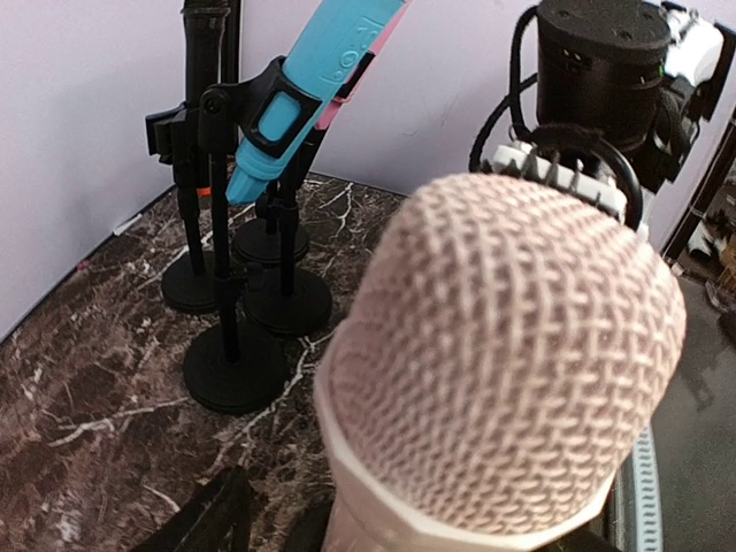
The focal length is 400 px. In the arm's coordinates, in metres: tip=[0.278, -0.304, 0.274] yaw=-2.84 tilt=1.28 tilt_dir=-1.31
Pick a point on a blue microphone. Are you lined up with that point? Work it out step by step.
Blue microphone: pixel (343, 29)
Going straight down, the gripper lands at: (367, 486)
Gap right in the picture ≈ -0.019 m
Gap up in the picture ≈ 0.161 m
Picture right, in the arm's axes = (cos(yaw), sin(yaw)) = (cos(-2.84), sin(-2.84)) = (-0.955, -0.297)
Picture up, in the arm's axes = (-sin(yaw), cos(yaw)) = (0.297, -0.955)
Move = gap right · picture right + gap up · picture up = -0.019 · (-0.955, -0.297) + 0.161 · (0.297, -0.955) = (0.066, -0.148) m
New position = tip + move = (0.278, -0.304) + (0.066, -0.148) = (0.344, -0.452) m
Length of the move = √(0.066² + (-0.148)²) = 0.162 m
Lined up (within 0.02 m)? 0.162 ≥ 0.02, so no
